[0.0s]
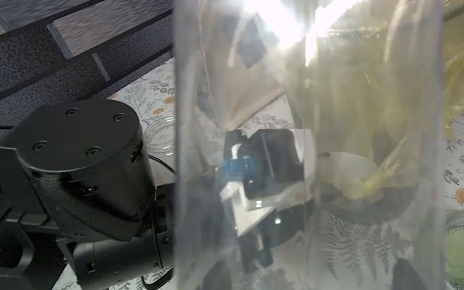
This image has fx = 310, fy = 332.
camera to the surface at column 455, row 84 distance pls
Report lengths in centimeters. about 23.3cm
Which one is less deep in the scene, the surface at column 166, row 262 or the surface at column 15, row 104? the surface at column 166, row 262
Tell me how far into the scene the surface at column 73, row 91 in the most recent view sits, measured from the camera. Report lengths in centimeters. about 84.2cm
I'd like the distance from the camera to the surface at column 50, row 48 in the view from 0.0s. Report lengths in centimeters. about 77.5cm
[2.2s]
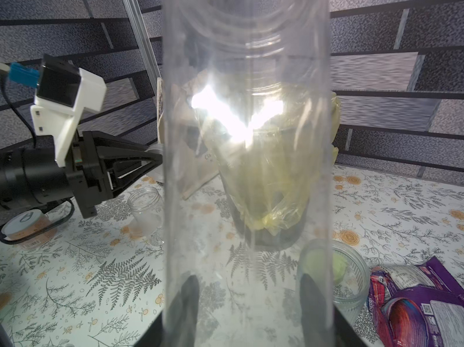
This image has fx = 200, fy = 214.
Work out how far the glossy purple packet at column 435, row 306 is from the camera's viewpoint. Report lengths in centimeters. about 25.5cm
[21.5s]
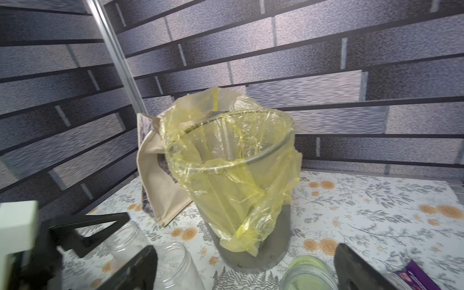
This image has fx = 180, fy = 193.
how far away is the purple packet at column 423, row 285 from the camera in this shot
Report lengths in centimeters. about 26.0cm
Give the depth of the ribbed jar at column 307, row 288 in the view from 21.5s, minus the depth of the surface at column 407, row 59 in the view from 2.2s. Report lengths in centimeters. -21.6cm
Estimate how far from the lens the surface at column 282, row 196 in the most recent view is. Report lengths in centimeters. about 26.2cm
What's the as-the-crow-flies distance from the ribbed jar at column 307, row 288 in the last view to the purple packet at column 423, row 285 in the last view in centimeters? about 21.0cm
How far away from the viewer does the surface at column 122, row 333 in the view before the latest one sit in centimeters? about 34.4cm
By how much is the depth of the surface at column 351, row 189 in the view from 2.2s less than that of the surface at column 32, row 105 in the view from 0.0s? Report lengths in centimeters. 27.2cm
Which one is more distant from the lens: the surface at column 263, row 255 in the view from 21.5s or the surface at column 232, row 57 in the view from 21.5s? the surface at column 232, row 57 in the view from 21.5s
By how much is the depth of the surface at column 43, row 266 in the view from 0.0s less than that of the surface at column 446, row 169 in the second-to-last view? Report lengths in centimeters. 25.5cm
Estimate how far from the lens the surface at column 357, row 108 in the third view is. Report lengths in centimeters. about 52.4cm
